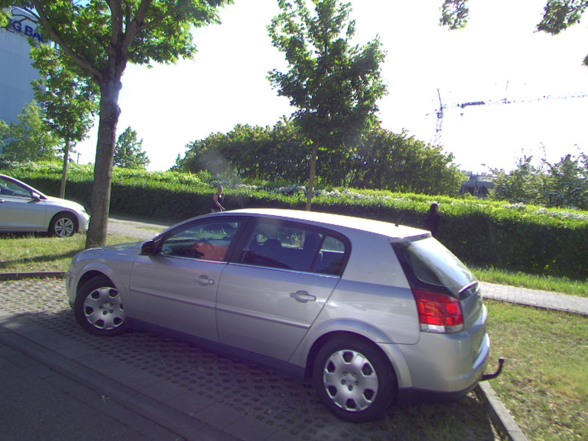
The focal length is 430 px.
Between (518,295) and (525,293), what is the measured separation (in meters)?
0.48

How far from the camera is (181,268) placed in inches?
156

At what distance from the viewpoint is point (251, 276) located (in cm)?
355

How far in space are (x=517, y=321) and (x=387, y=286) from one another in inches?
153

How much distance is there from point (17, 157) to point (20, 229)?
29.9 meters

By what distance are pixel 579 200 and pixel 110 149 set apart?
26.6 metres

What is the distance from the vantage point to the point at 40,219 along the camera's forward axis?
9956mm

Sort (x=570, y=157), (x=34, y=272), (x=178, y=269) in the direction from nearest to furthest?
(x=178, y=269) → (x=34, y=272) → (x=570, y=157)

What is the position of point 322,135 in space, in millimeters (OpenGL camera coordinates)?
(719, 2064, -10702)

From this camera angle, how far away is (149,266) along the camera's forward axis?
4.10 m

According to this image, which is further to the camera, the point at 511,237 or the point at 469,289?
the point at 511,237

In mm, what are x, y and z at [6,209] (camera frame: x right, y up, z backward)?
(-6054, 213, -9358)

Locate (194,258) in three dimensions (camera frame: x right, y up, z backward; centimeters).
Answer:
(-97, -36, -427)

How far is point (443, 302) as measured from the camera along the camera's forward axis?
300 centimetres

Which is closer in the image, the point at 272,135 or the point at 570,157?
the point at 570,157

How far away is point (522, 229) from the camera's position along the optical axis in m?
12.0

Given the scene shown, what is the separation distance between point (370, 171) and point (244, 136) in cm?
1014

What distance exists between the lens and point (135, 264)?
4219 mm

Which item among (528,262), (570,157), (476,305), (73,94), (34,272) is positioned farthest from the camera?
(570,157)

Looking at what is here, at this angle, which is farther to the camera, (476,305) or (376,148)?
(376,148)

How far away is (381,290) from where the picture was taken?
10.1ft

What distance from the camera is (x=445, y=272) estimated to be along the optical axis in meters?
3.25

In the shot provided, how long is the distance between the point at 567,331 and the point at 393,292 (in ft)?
13.7
